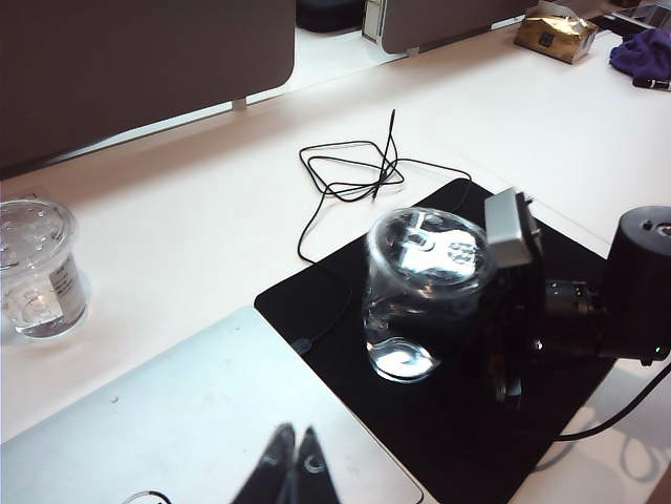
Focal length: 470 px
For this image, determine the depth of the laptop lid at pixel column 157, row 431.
About 36.8 cm.
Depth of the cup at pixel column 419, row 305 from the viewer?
I'd say 34.4 cm.
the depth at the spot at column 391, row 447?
I'd say 38.9 cm.
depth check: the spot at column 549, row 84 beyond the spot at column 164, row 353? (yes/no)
Yes
